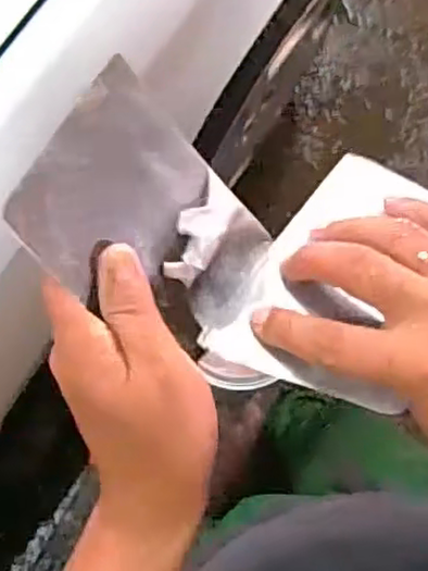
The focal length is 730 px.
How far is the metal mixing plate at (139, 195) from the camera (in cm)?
34.3
